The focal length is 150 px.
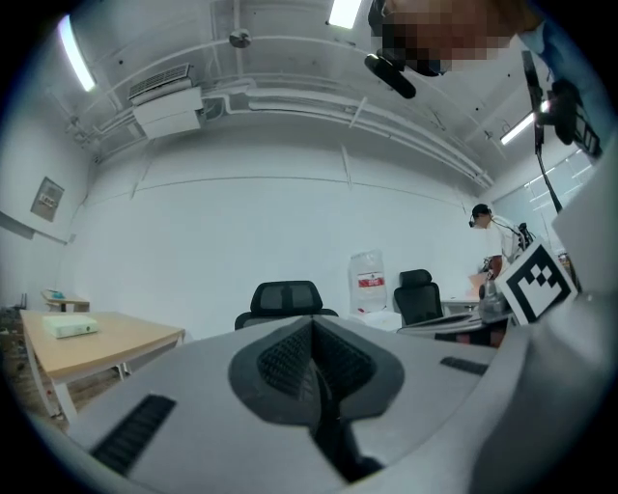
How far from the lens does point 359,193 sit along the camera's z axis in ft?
4.62

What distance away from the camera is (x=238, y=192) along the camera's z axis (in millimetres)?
1174

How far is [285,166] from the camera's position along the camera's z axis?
1.34 m

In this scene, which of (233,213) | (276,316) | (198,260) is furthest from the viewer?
(233,213)

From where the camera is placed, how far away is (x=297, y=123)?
5.201ft

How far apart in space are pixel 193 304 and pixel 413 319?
1.76 meters

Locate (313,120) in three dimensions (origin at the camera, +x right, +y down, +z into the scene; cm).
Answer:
(4.3, -176.7, 165.8)

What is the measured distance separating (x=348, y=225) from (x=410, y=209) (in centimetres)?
91.9

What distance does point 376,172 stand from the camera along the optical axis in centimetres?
156.2

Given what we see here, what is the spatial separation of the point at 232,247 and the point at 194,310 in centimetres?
56.2

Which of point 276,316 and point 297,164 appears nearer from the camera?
point 276,316

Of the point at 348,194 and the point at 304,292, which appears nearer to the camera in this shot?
the point at 304,292

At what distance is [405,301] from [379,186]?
1.23 metres

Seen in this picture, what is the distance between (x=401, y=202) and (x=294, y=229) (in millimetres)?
1287

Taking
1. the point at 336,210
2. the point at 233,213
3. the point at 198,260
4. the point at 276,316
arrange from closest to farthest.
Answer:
the point at 276,316, the point at 198,260, the point at 233,213, the point at 336,210

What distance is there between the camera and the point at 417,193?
5.339ft

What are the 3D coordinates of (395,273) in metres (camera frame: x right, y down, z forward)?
(0.801, 0.257, 1.247)

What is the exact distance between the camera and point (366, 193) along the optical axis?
56.20 inches

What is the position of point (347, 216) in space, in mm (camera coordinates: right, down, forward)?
(339, -274, 1302)

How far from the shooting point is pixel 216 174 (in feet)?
3.89

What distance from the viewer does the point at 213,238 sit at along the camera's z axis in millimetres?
1031

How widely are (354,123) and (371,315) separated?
1.81m
